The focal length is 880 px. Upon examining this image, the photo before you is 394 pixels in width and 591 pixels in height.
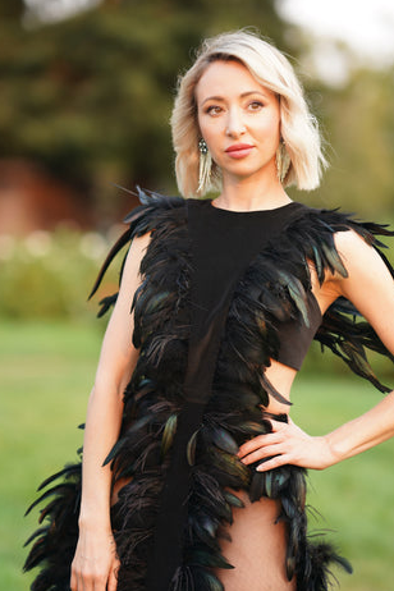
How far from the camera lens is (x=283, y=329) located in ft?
7.14

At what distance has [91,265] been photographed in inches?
677

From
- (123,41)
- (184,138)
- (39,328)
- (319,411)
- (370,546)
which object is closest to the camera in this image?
(184,138)

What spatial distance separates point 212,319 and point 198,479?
0.39 metres

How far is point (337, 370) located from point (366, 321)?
8.88 meters

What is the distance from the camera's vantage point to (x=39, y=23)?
26.2 meters

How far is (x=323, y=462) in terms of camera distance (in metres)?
2.19

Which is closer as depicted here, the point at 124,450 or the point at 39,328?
the point at 124,450

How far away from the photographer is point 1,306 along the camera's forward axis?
16.3m

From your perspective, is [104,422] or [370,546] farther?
[370,546]

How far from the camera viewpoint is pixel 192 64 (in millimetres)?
2405

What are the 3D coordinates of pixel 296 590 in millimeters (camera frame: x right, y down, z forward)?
(247, 735, 2179)

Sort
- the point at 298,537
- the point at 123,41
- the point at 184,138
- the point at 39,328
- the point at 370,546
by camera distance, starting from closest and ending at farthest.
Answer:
the point at 298,537 < the point at 184,138 < the point at 370,546 < the point at 39,328 < the point at 123,41

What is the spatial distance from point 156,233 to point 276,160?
38 cm

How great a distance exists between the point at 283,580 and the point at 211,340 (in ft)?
1.98

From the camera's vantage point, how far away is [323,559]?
2.26 m

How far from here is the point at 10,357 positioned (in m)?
11.7

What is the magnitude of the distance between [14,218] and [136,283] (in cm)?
2418

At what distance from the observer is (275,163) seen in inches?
93.2

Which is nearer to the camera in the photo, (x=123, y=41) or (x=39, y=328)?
(x=39, y=328)

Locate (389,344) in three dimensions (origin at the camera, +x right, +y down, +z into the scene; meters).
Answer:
(0.50, 0.13, 2.25)

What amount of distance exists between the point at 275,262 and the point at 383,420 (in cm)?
48

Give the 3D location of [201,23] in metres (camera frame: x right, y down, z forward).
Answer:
(0.13, -7.84, 25.23)
